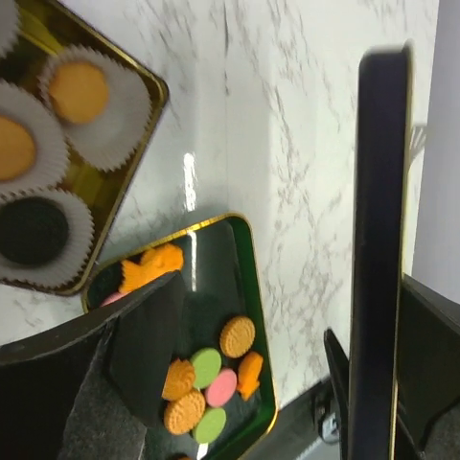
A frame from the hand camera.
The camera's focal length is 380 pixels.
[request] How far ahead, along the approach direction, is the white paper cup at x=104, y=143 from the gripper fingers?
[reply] ~151 mm
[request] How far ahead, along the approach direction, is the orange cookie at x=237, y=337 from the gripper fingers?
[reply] ~101 mm
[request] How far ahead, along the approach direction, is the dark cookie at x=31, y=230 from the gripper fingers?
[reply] ~85 mm
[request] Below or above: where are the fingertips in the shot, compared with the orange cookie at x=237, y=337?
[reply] above
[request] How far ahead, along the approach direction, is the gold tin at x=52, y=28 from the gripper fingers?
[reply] ~176 mm
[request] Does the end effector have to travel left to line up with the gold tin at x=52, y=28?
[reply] yes
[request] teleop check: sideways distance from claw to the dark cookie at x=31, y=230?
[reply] left: 175 mm
